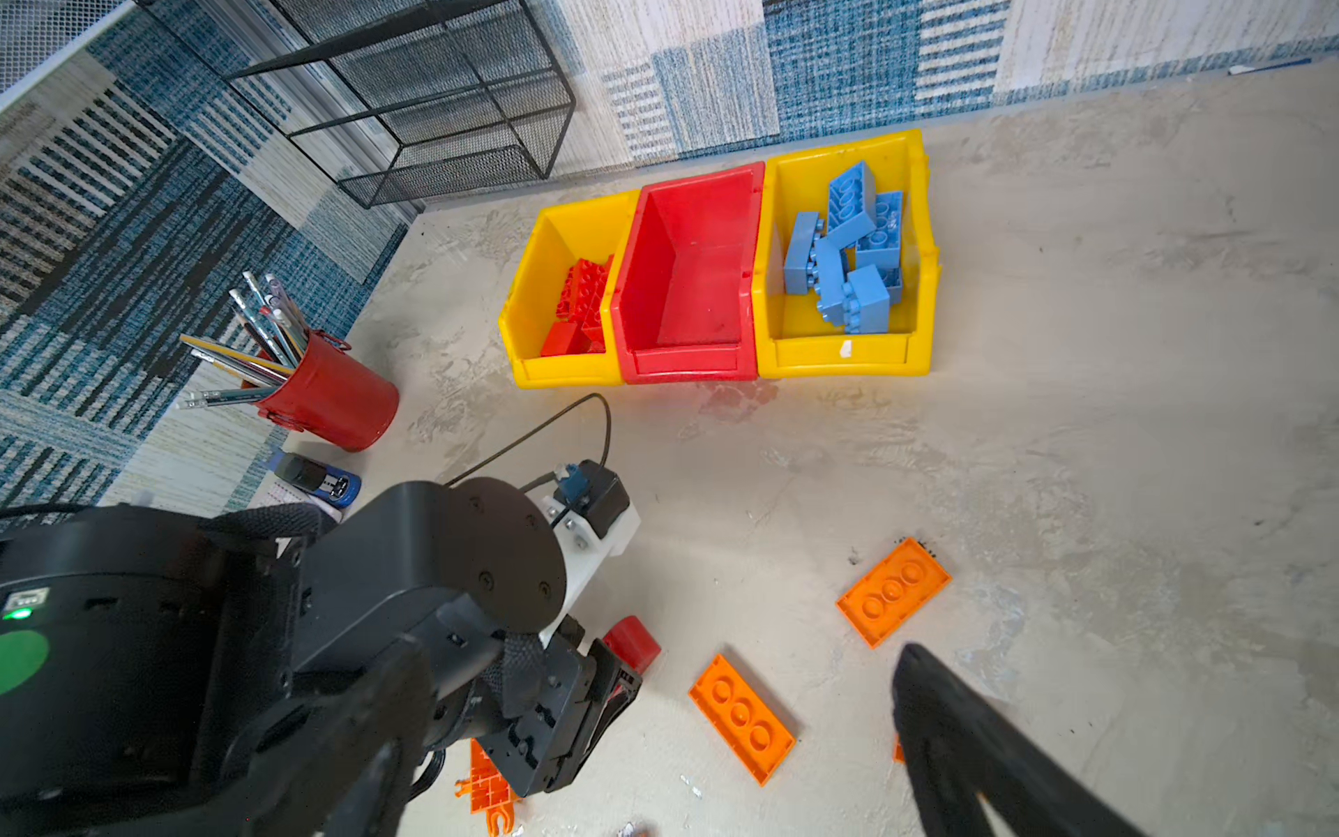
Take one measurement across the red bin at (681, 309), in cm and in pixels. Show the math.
True size ~ 18.3 cm
Edges: (682, 380), (689, 178)
Apparent size = sqrt((689 - 682)**2 + (380 - 178)**2) = 202 px
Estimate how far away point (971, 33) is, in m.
0.437
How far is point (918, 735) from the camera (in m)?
0.087
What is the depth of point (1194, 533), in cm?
26.9
